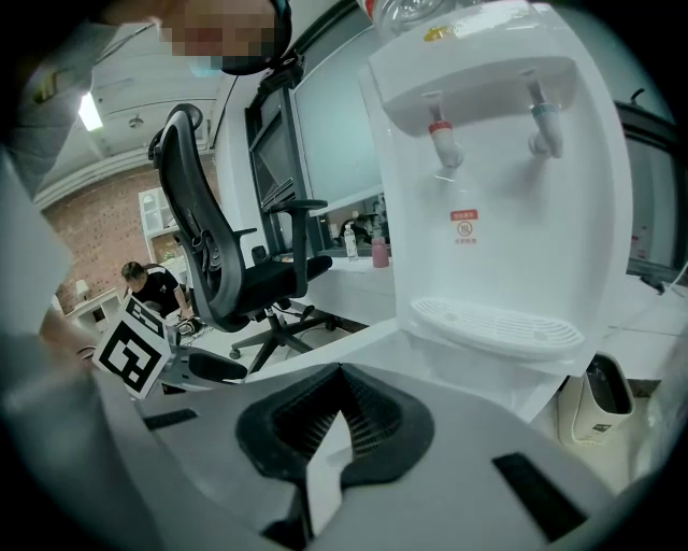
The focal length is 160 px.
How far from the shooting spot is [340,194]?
105.8 cm

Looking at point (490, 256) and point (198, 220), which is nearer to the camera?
point (490, 256)

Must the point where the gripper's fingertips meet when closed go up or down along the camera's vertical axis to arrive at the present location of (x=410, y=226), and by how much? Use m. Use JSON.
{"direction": "up", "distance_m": 0.127}

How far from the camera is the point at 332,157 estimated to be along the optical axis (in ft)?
3.18

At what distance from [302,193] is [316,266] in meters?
0.84

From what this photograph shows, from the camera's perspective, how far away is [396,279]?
0.801ft

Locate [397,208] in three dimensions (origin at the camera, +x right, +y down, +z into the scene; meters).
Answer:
(0.071, -0.098, 0.202)

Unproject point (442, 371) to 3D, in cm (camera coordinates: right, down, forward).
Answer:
(23.9, 22.0, 33.1)

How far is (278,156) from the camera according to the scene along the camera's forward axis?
1342mm

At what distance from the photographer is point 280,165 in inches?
54.02

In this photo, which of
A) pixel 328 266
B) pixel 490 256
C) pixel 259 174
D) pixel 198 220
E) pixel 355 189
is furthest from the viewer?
pixel 259 174

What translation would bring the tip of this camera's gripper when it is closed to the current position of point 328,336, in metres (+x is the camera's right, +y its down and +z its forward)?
(-0.086, 0.270, 0.820)

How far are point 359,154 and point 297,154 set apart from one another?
604 millimetres

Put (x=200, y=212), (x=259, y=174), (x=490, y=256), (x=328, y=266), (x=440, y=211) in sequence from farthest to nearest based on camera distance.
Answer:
(x=259, y=174), (x=328, y=266), (x=200, y=212), (x=440, y=211), (x=490, y=256)

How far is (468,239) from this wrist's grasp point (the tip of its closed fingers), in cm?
20.5

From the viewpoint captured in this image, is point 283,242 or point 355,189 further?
point 283,242

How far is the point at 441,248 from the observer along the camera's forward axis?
20.1 centimetres

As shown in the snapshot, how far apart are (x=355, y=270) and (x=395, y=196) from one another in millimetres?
559

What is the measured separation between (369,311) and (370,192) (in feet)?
2.29

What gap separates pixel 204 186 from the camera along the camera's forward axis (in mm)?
309

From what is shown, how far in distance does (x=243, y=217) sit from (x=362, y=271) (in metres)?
1.72

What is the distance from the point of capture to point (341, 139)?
2.856ft

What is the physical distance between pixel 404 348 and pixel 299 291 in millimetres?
396

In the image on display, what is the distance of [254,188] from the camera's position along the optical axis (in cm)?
167.9

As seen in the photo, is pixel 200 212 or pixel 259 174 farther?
pixel 259 174

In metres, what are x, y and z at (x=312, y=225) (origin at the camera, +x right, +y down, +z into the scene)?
(-0.265, -0.465, 1.297)

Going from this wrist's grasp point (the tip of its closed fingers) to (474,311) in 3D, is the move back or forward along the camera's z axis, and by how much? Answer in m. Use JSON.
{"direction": "forward", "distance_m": 0.072}
